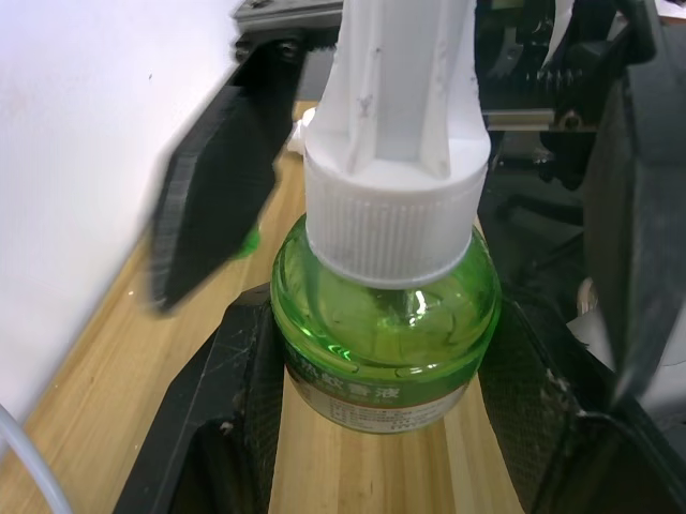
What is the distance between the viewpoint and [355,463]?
252 mm

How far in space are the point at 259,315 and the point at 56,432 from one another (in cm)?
27.9

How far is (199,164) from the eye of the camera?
7.7 centimetres

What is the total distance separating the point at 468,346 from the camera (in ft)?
0.223

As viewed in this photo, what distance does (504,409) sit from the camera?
0.072 metres

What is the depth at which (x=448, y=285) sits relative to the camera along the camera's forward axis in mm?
64

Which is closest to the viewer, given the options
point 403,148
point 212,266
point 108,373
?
point 403,148

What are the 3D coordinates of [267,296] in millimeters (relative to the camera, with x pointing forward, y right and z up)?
(76, -14, -7)

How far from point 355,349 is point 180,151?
48mm

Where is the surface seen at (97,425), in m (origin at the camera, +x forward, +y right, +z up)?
(0.269, -0.159, -0.110)

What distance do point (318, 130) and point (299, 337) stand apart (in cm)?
3.2

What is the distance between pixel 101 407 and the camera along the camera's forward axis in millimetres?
280

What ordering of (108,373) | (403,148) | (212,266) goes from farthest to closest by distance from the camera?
(108,373), (212,266), (403,148)

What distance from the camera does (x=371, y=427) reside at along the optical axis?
74 mm

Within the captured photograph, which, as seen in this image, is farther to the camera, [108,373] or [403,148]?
[108,373]

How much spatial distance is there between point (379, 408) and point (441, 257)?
2.8 centimetres

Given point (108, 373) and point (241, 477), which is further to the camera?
point (108, 373)

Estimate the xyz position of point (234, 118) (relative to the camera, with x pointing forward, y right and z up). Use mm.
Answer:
(86, -22, 28)

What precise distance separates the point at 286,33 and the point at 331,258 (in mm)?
70

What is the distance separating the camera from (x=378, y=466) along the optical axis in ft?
0.821

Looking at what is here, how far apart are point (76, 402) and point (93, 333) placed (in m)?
0.064

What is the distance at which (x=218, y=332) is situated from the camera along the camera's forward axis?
0.227 feet
